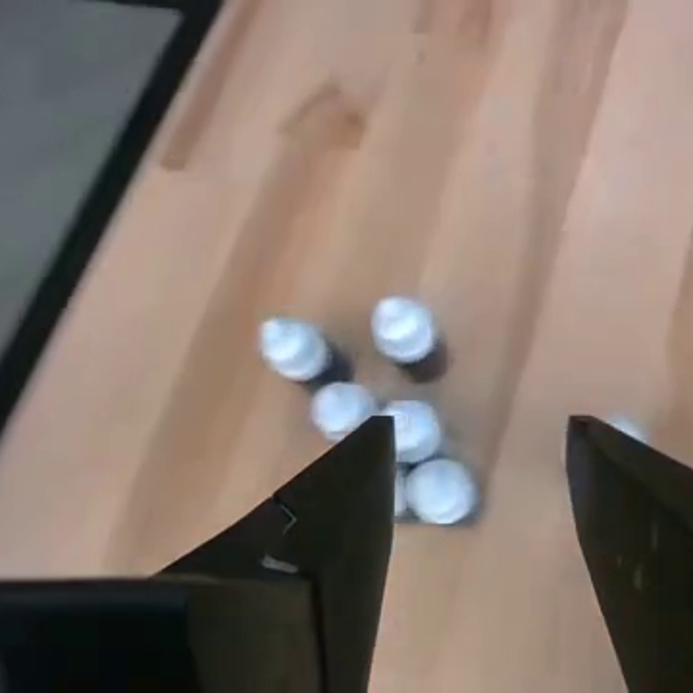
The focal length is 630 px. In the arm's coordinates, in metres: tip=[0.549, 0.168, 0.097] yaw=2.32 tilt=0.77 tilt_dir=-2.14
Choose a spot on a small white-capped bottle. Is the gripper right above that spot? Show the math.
Small white-capped bottle: at (303, 357)
Spot straight below the gripper: (538, 518)
Offset right in the image ~ -0.066 m
Offset up in the image ~ 0.045 m
Image right, in the arm's axes = (cos(yaw), sin(yaw)) = (cos(2.32), sin(2.32)) = (-0.681, 0.732)
Image up, in the arm's axes = (-sin(yaw), cos(yaw)) = (-0.732, -0.681)
Move = offset right * image right + offset up * image up = -0.066 * (-0.681, 0.732) + 0.045 * (-0.732, -0.681) = (0.012, -0.079) m
Target = tip + move = (0.549, 0.168) + (0.012, -0.079) = (0.561, 0.089) m
Distance to move = sqrt(0.012**2 + (-0.079)**2) = 0.080 m
Lined up (within 0.02 m)? 0.080 >= 0.02, so no
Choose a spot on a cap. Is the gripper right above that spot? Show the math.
Cap: at (443, 497)
Spot straight below the gripper: (538, 518)
Offset right in the image ~ -0.022 m
Offset up in the image ~ 0.001 m
Image right, in the arm's axes = (cos(yaw), sin(yaw)) = (cos(2.32), sin(2.32)) = (-0.681, 0.732)
Image up, in the arm's axes = (-sin(yaw), cos(yaw)) = (-0.732, -0.681)
Move = offset right * image right + offset up * image up = -0.022 * (-0.681, 0.732) + 0.001 * (-0.732, -0.681) = (0.014, -0.017) m
Target = tip + move = (0.549, 0.168) + (0.014, -0.017) = (0.563, 0.151) m
Distance to move = sqrt(0.014**2 + (-0.017)**2) = 0.022 m
Lined up (within 0.02 m)? 0.022 >= 0.02, so no
